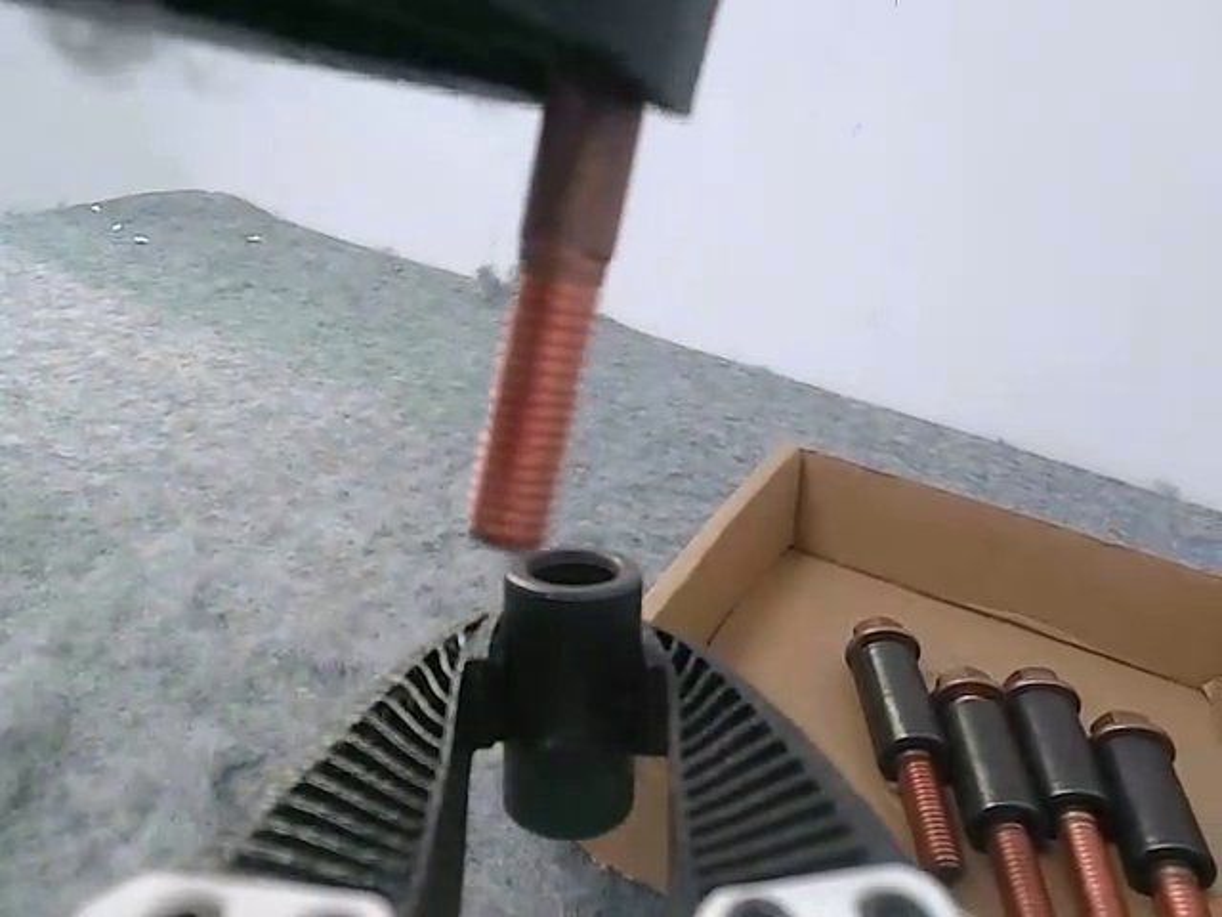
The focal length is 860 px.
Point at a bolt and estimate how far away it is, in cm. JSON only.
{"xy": [881, 654], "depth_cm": 23.9}
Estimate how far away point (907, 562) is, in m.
0.293
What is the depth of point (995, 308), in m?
0.406
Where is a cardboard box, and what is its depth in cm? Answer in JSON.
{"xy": [825, 543], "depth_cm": 30.5}
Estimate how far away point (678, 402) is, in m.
0.425
